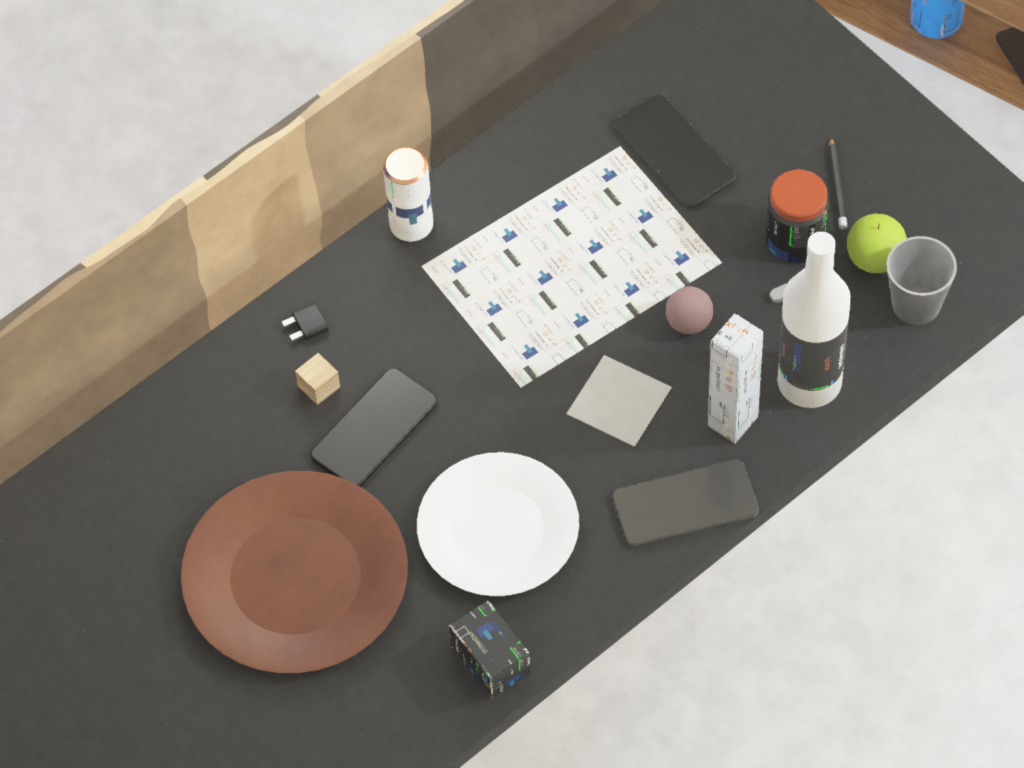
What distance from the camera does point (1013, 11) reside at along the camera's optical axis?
510.7cm

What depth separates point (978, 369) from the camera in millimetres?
5025

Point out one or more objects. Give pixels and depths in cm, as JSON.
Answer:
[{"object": "plug", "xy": [307, 322], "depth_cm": 410.1}]

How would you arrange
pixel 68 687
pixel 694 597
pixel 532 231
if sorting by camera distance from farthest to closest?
pixel 694 597
pixel 532 231
pixel 68 687

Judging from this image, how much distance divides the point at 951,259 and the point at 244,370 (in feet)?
2.786

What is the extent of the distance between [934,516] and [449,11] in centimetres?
118.7

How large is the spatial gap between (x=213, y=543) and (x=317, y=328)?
1.011 feet

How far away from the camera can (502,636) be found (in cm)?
383.8

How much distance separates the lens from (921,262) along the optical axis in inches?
160.69

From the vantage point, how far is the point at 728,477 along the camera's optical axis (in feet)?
13.073

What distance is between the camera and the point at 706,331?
13.434 feet

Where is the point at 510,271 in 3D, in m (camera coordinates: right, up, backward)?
(-0.002, 0.136, -4.146)

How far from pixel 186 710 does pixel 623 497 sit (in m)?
0.561

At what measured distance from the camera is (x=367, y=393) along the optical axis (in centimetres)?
405.7

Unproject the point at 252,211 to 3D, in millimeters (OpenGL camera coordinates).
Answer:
(-315, 210, -4163)

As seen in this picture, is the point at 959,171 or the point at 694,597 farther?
the point at 694,597

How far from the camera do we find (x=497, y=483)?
3.993 metres

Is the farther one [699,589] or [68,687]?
[699,589]
